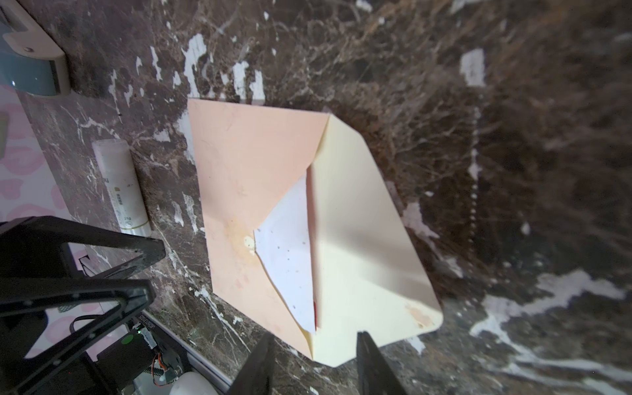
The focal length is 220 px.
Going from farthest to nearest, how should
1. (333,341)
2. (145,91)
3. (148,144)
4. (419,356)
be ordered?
(148,144), (145,91), (333,341), (419,356)

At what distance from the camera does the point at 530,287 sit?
85 mm

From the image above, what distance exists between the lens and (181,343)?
32.6 centimetres

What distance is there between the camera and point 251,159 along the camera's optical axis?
5.19 inches

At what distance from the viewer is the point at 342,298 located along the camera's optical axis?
0.133m

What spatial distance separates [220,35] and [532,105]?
0.142 m

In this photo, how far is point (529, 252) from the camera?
82mm

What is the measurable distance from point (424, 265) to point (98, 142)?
0.911ft

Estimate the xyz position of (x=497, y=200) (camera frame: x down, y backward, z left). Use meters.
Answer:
(0.001, -0.082, -0.067)

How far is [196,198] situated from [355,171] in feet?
0.472

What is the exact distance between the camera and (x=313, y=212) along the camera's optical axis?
4.85 inches

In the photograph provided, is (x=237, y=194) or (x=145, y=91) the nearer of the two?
(x=237, y=194)

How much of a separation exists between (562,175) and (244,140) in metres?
0.136

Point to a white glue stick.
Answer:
(121, 184)

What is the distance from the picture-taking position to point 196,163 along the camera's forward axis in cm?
16.8

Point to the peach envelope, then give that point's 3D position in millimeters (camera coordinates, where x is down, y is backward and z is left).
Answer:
[246,171], at (-15, -138, 43)

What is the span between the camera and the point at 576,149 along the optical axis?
68 mm

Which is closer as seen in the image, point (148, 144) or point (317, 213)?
point (317, 213)

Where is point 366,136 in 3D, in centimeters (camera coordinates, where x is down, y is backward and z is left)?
(-2.6, -9.8, -2.3)

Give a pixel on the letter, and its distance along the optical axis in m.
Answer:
[290, 256], 0.142 m
